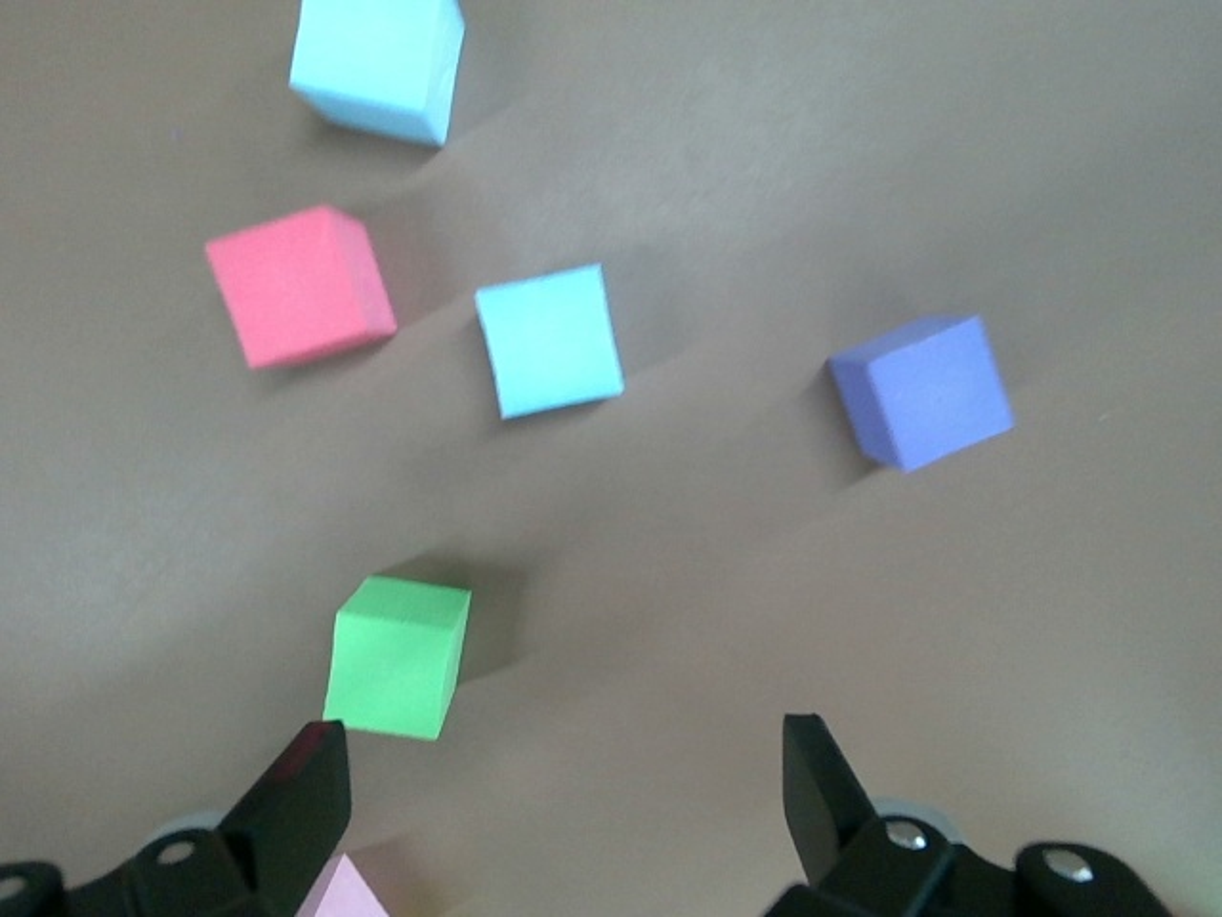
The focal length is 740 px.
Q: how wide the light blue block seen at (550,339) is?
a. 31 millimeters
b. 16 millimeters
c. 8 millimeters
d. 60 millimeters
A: d
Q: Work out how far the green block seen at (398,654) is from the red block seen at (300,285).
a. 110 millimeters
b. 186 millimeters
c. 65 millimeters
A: b
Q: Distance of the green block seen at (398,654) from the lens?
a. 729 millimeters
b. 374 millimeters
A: b
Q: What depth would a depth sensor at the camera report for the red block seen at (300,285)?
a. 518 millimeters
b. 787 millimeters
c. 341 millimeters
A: c
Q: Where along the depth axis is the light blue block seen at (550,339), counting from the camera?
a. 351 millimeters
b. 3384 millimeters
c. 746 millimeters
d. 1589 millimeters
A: a
